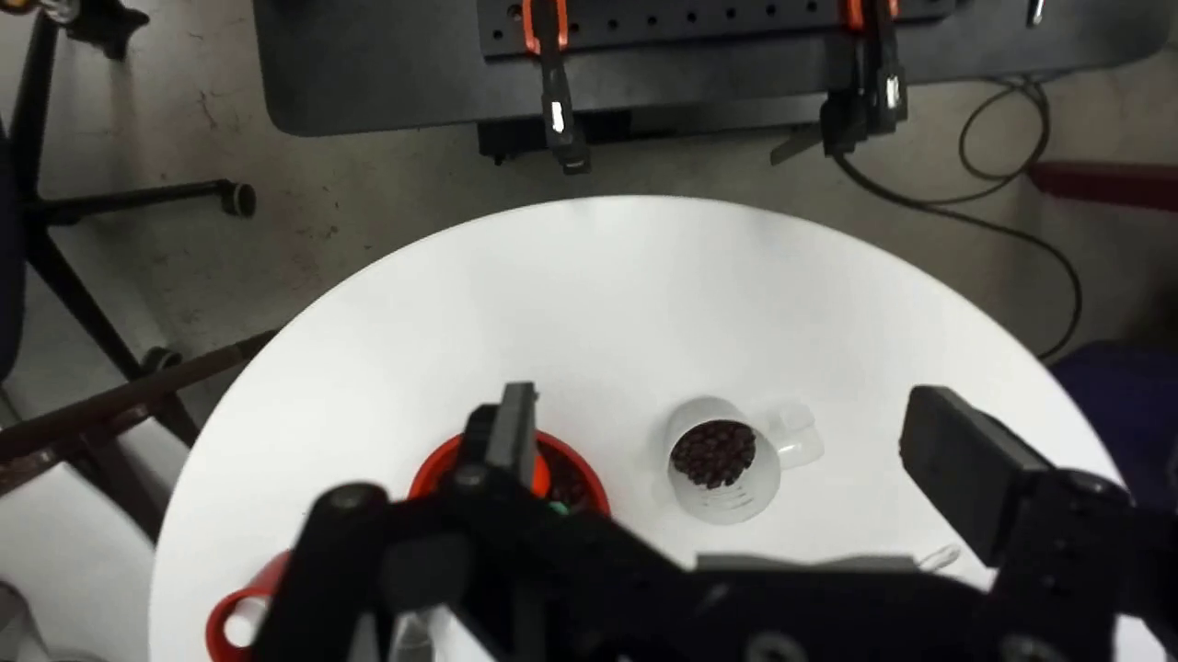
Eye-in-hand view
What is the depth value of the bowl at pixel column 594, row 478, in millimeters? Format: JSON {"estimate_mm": 545}
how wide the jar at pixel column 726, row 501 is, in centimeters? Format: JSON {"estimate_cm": 11.9}
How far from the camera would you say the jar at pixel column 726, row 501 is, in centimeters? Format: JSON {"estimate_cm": 58.4}
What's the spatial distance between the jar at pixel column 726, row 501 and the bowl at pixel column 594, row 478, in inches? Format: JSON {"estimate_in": 4.9}
